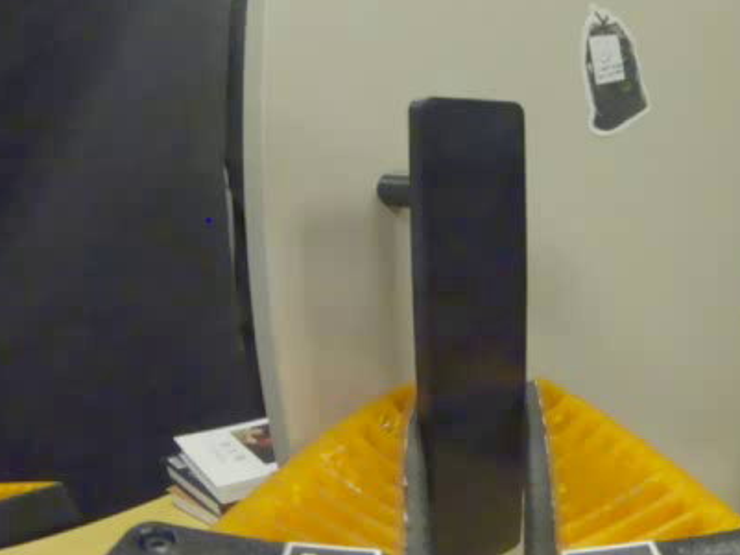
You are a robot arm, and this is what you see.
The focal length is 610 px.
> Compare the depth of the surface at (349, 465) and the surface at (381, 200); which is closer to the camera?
the surface at (349, 465)
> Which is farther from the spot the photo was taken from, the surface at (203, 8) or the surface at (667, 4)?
the surface at (203, 8)
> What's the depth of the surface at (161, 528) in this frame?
8.6 cm
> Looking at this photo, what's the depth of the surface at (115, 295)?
105.5 cm
